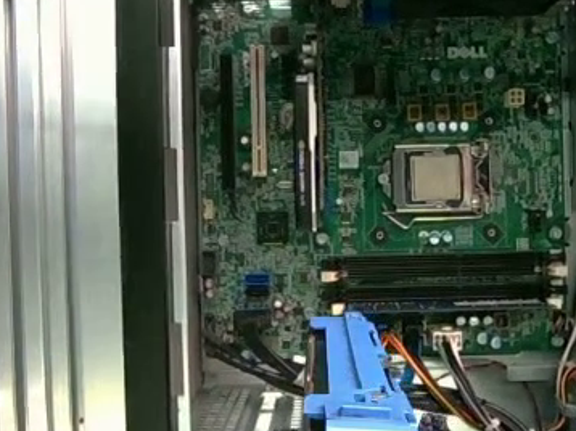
<question>So how far away from us is pixel (x=292, y=333) in this picture in inches?</question>
<answer>16.8</answer>
<question>Estimate the distance from the camera to pixel (x=106, y=245). Report lengths in inches.</question>
<answer>17.7</answer>
<question>Along the viewing direction, how far away is pixel (x=504, y=28) in inches?</question>
<answer>16.4</answer>
<question>Camera distance of pixel (x=473, y=147) in inches?</question>
<answer>16.5</answer>
